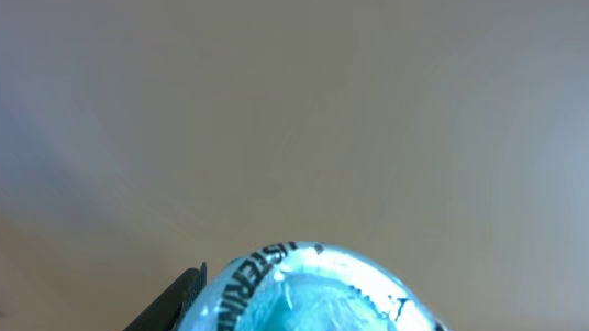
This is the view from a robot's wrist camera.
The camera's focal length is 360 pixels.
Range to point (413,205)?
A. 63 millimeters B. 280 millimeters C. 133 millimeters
B.
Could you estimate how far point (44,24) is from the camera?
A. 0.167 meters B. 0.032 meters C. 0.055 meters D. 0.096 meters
A.
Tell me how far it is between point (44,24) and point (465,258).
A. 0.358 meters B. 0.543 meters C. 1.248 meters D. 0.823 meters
A.
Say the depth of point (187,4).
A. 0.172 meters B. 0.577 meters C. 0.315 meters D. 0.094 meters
A.
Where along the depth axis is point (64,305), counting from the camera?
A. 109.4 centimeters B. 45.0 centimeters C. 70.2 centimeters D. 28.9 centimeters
D.
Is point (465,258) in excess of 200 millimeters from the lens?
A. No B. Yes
B.
